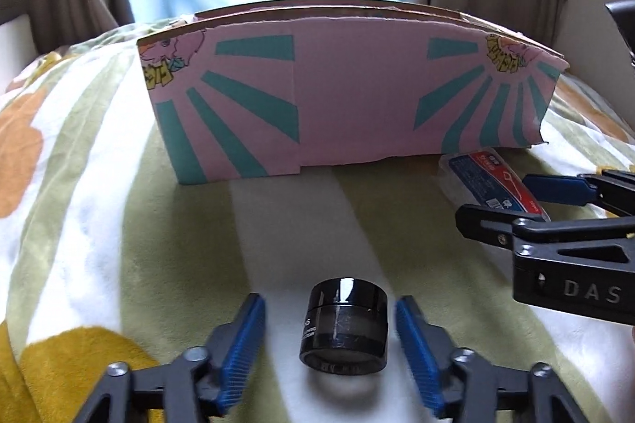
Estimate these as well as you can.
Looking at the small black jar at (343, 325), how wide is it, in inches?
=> I'd say 1.3 inches.
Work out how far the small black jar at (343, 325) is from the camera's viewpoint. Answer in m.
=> It's about 0.100 metres away.
